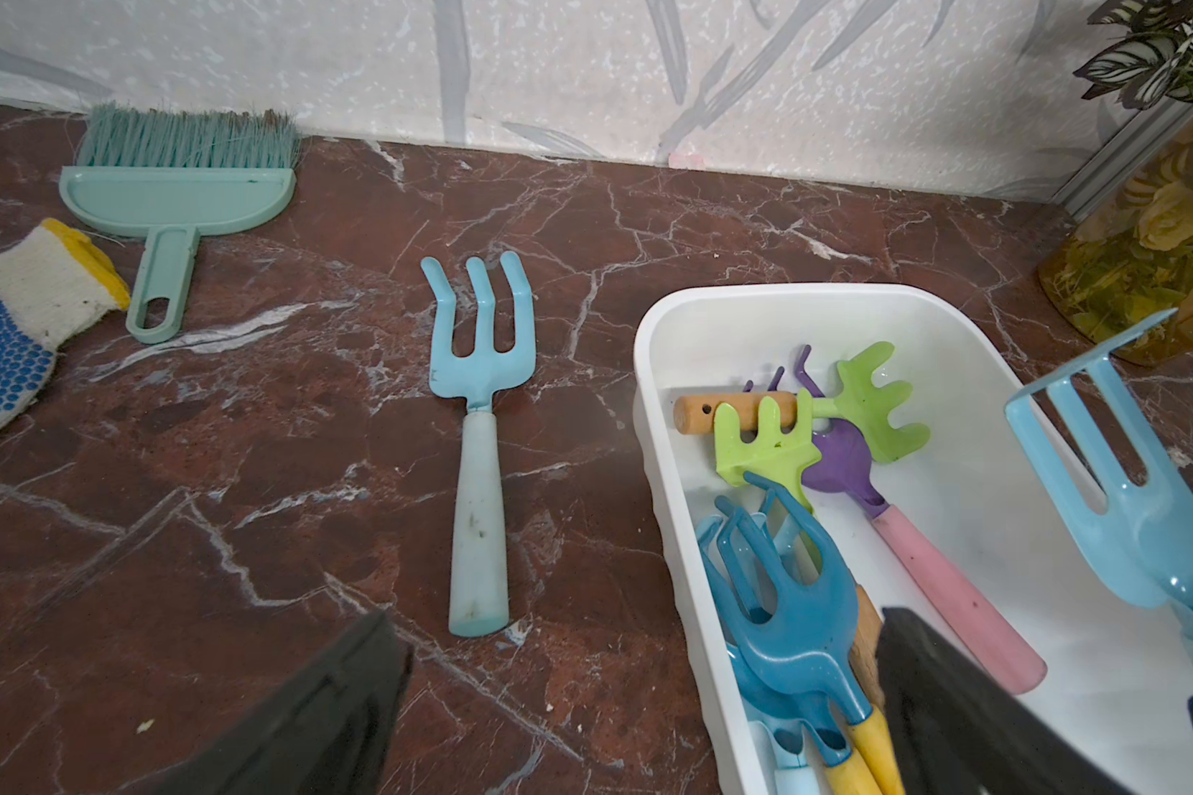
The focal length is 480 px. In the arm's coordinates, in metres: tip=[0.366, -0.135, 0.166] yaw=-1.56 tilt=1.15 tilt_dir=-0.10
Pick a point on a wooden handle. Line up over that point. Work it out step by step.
Wooden handle: pixel (693, 413)
Where the gripper would land: (554, 710)
Gap right in the picture ≈ 0.064 m
Gap up in the picture ≈ 0.134 m
Picture right, in the arm's axes = (cos(yaw), sin(yaw)) = (cos(-1.56), sin(-1.56)) = (0.011, -1.000)
Picture up, in the arm's axes = (-sin(yaw), cos(yaw)) = (1.000, 0.011)
Move = gap right × picture right + gap up × picture up = 0.064 × (0.011, -1.000) + 0.134 × (1.000, 0.011) = (0.135, -0.063) m
Target = tip + move = (0.366, -0.135) + (0.135, -0.063) = (0.501, -0.198) m
Distance to move = √(0.135² + (-0.063)²) = 0.149 m
Lined up before the move (within 0.02 m)? 0.149 ≥ 0.02, so no
